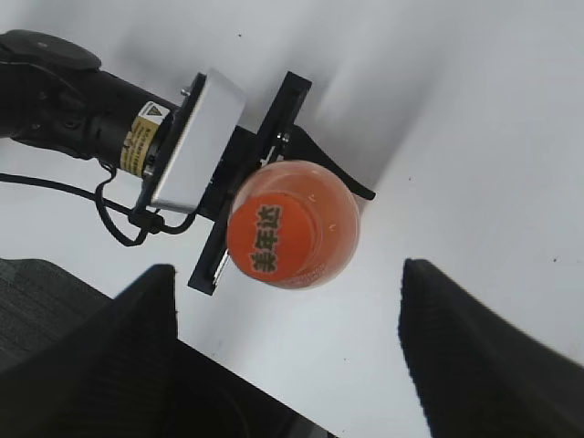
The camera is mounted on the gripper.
lateral/vertical alignment correction for the orange cap seen at column 272, row 236 Answer: left by 0.2 inches / up by 0.0 inches
